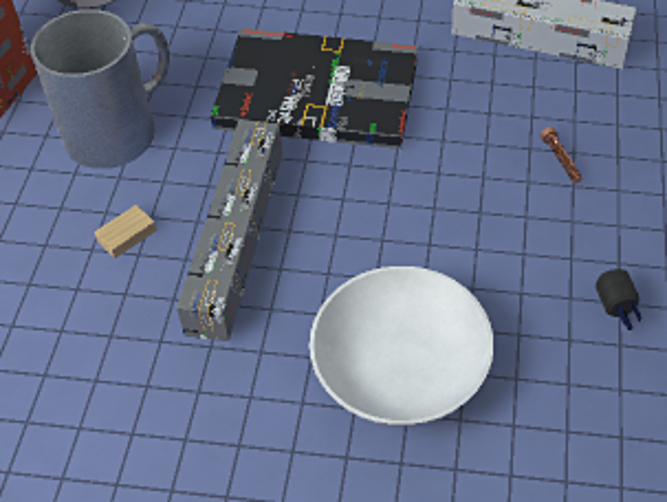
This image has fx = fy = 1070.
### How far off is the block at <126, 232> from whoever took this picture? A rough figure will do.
36 in

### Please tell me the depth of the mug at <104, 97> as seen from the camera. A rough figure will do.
36 in

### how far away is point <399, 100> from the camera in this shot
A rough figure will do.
39 in

